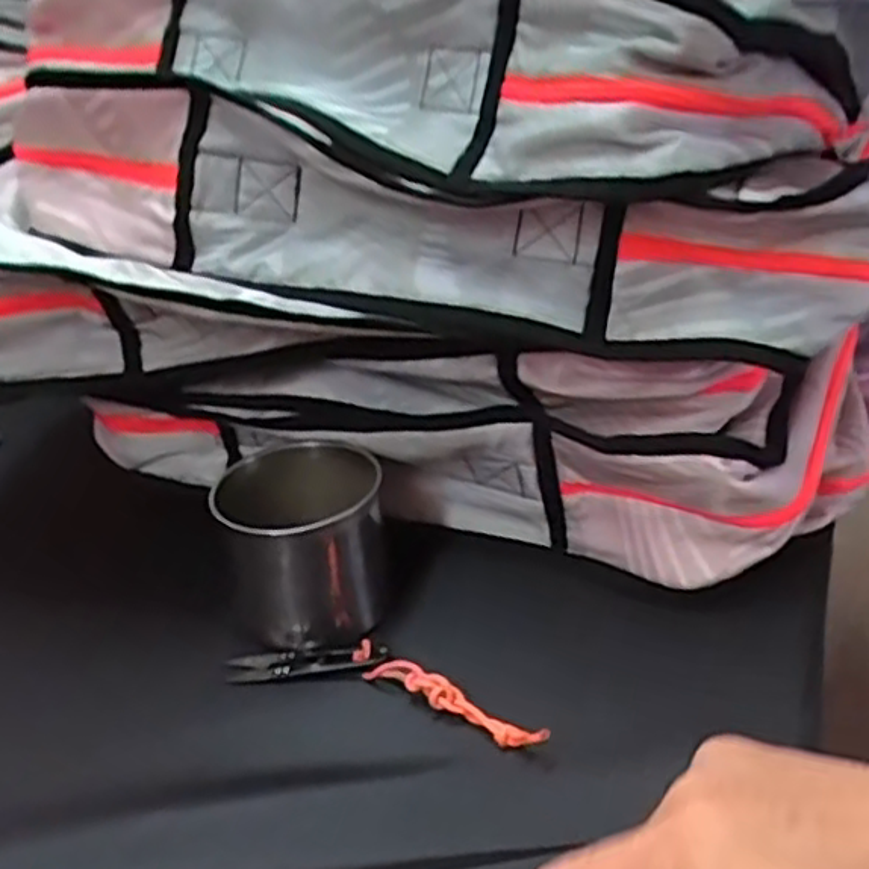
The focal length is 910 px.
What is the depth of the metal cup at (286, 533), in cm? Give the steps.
Edges: (295, 442), (295, 650)
Actual size ≈ 13.0 cm
Size in pixels = 650 - 442 = 208 px
Depth = focal length * actual size / size in pixels = 910 * 13.0 / 208 = 56.9 cm
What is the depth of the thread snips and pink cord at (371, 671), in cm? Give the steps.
Edges: (231, 659), (550, 735)
Actual size ≈ 18.4 cm
Size in pixels = sqrt((550 - 231)^2 + (735 - 659)^2) = 328 px
Depth = focal length * actual size / size in pixels = 910 * 18.4 / 328 = 51.0 cm
